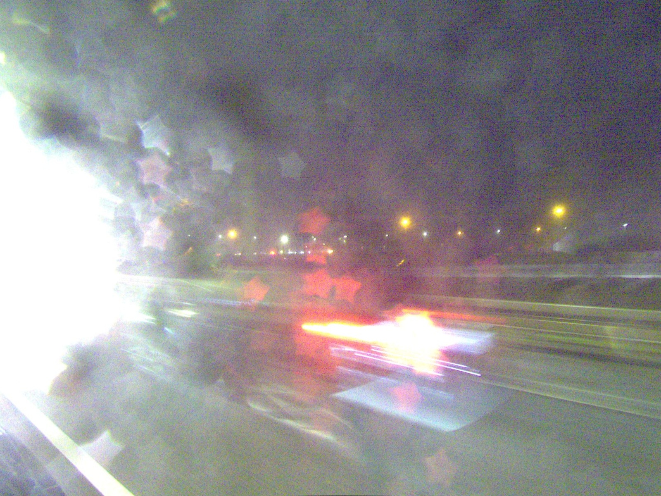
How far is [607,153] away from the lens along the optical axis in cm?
959

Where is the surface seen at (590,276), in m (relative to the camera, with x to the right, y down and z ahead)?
(6.89, 0.74, 10.72)

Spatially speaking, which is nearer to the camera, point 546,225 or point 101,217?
point 546,225

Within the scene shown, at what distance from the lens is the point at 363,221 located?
21.1 m

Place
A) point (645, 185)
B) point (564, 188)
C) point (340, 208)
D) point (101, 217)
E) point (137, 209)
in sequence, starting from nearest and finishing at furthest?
point (645, 185), point (564, 188), point (101, 217), point (340, 208), point (137, 209)

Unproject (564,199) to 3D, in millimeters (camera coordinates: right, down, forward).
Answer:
(6252, -1249, 10816)

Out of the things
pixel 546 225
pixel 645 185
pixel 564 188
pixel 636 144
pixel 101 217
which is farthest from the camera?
pixel 101 217

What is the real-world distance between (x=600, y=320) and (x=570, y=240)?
7232 millimetres

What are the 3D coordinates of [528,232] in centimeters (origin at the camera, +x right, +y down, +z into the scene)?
(520, -40, 1065)

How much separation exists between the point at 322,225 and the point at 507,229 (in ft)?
40.4

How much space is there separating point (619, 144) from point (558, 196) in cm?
175

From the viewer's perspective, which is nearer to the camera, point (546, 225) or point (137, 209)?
point (546, 225)

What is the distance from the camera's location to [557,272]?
9485 mm

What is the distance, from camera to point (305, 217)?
21640 millimetres

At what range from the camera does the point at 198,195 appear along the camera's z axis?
2.86 m

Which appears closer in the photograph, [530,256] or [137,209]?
[530,256]

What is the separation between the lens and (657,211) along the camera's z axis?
898cm

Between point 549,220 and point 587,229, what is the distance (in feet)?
10.4

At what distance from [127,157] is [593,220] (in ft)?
60.2

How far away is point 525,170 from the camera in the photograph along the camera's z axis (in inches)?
435

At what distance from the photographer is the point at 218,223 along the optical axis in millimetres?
27517

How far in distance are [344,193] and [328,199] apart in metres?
1.20

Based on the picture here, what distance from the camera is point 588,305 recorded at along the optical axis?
4413mm
